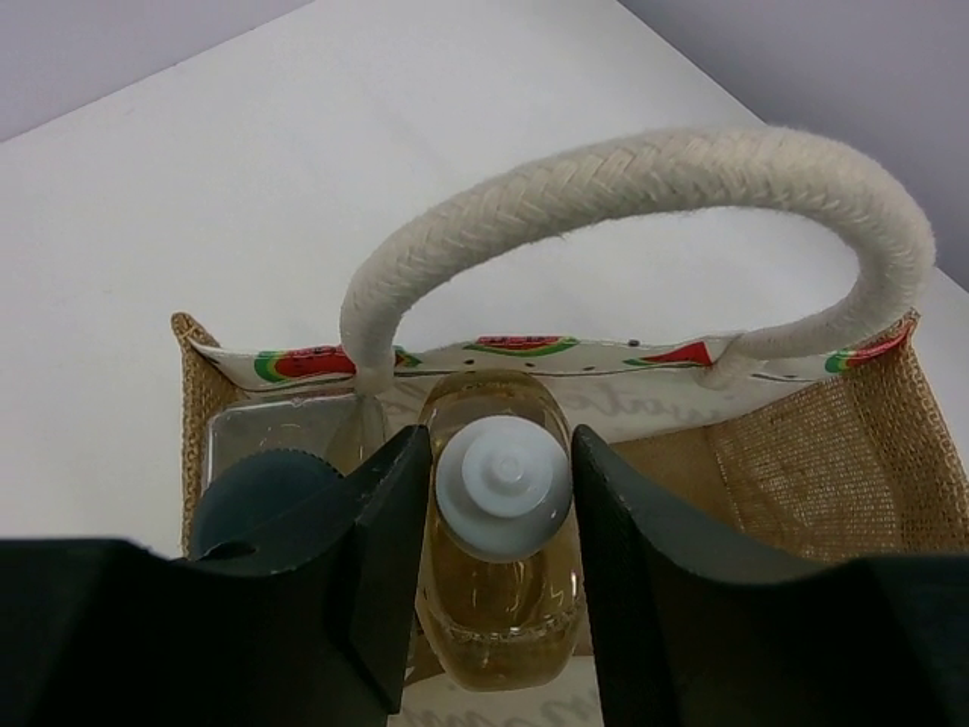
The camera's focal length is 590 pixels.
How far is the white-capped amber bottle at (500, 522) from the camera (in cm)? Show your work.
Real span: about 8.8 cm
Edges: (500, 371), (500, 689)
Span in the image = 689 - 371 = 318 px
Depth = focal length * real span / span in the image = 590 * 8.8 / 318 = 16.3 cm
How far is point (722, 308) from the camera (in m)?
0.352
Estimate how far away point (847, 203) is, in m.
0.070
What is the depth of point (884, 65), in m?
0.357
